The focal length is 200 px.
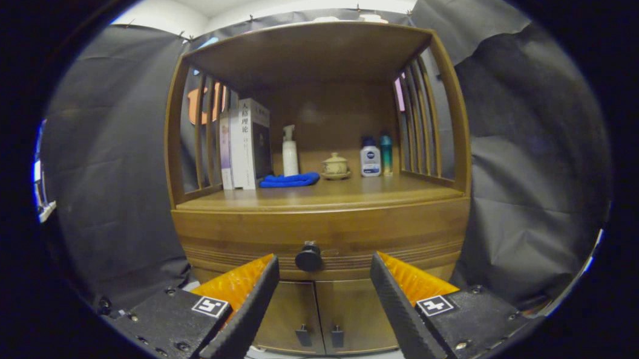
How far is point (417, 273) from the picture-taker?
10.1 cm

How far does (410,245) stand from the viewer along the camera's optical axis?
0.918ft

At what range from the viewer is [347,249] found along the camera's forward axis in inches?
11.38

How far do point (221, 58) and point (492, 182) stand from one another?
113.7cm

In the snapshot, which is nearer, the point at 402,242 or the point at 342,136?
the point at 402,242

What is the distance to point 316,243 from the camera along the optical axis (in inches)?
11.48

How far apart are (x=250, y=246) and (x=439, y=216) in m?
0.321

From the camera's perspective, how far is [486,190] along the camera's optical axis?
2.162 ft

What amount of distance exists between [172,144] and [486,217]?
3.770 ft

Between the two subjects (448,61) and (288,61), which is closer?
(448,61)

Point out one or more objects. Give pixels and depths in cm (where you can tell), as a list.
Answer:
- white pump bottle (289, 152): 61.0 cm
- wooden countertop (351, 193)
- blue cloth (290, 181): 52.0 cm
- small lidded pot (335, 165): 57.4 cm
- countertop stand upright books (245, 144): 49.5 cm

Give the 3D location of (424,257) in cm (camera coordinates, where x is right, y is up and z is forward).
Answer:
(18.3, -15.7, 28.0)

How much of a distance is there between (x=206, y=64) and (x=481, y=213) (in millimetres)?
1219

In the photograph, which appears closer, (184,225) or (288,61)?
(184,225)

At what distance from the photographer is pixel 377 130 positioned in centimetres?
64.6

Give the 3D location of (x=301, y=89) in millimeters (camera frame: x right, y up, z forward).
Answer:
(-66, 370, 624)

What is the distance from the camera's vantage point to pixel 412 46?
0.320m

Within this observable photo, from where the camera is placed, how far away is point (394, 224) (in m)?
0.279
